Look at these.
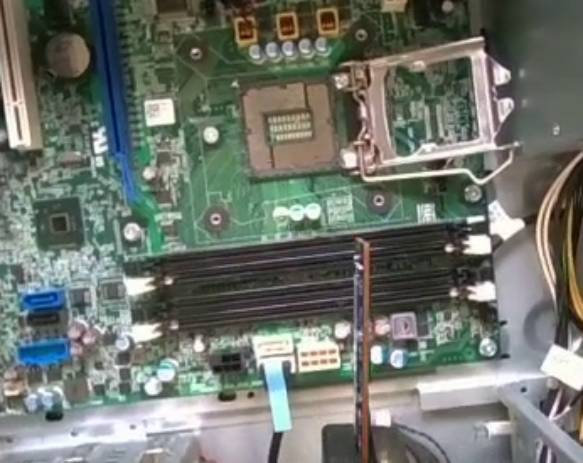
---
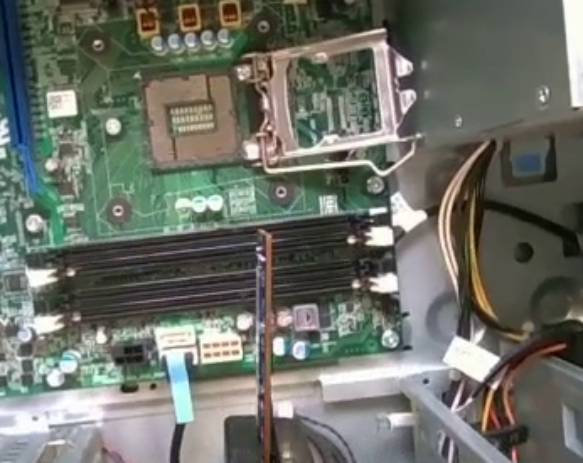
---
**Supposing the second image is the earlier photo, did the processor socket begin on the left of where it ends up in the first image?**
yes

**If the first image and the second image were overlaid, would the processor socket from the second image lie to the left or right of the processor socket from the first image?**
left

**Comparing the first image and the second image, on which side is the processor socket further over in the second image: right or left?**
left

